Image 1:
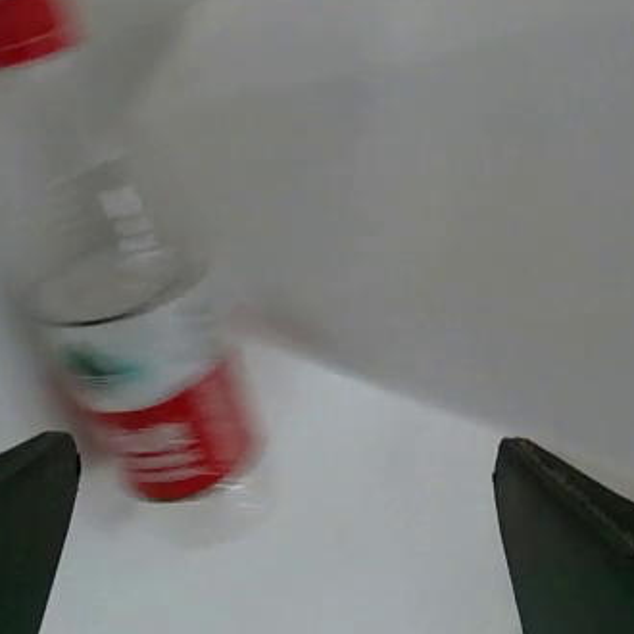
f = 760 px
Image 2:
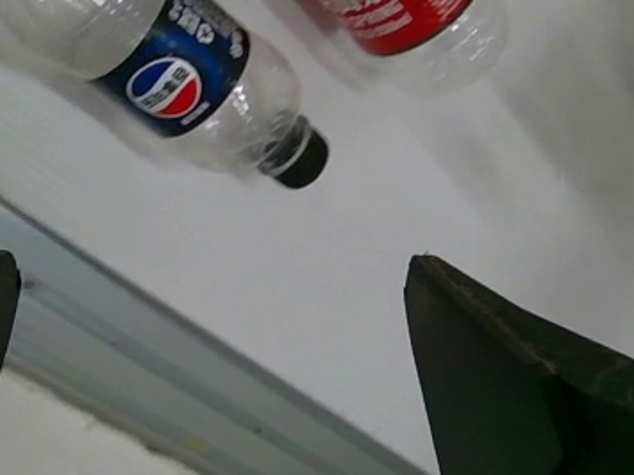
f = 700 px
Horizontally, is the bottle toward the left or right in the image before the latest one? left
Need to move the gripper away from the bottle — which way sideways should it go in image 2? right
